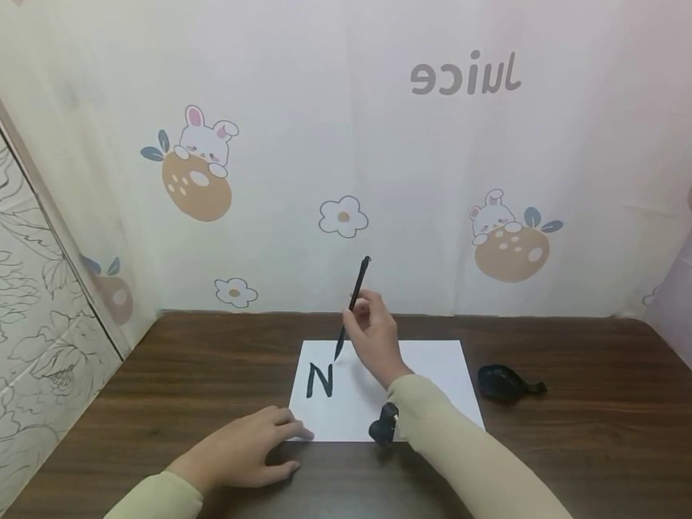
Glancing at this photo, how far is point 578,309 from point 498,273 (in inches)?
7.98

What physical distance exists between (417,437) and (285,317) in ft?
1.36

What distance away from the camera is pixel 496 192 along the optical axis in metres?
0.60

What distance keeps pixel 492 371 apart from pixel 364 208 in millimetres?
370

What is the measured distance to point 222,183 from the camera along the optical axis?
0.61m

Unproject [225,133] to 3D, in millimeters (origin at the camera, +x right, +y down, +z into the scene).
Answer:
(-177, -206, 552)

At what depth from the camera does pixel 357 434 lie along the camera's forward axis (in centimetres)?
54.7

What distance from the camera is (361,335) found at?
1.738 ft

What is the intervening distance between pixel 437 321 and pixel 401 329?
74 mm

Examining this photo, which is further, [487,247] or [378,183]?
[487,247]

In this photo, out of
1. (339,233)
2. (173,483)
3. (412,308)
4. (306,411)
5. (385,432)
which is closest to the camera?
(173,483)

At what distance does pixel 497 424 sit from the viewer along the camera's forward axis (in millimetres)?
532

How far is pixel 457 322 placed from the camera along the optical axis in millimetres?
730

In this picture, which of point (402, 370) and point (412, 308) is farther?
point (412, 308)

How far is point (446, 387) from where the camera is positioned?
3.310 feet

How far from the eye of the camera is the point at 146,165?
62.9 cm

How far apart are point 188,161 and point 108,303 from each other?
0.959ft

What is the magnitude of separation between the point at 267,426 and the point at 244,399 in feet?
0.43

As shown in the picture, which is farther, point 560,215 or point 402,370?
point 560,215

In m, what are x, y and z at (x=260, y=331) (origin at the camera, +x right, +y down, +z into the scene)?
(-0.169, 0.159, 0.746)

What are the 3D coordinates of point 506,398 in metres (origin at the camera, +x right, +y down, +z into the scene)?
(0.255, 0.244, 0.570)

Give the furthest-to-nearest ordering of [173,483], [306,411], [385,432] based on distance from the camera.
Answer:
[306,411]
[385,432]
[173,483]

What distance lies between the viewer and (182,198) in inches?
25.38
